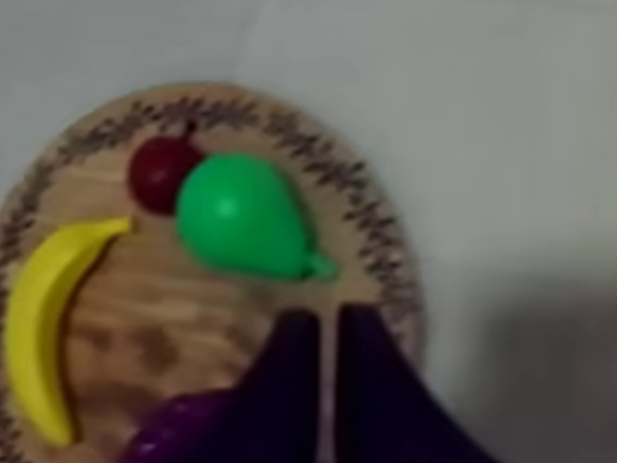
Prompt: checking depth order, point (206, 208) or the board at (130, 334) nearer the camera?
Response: Point (206, 208).

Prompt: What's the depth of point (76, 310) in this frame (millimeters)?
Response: ~529 millimeters.

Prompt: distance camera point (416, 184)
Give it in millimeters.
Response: ~472 millimeters.

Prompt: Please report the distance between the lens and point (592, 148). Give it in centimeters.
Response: ~44.2 centimeters.

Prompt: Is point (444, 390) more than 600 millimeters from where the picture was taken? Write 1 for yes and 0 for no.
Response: 0

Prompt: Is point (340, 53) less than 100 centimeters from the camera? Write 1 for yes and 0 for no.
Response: 1

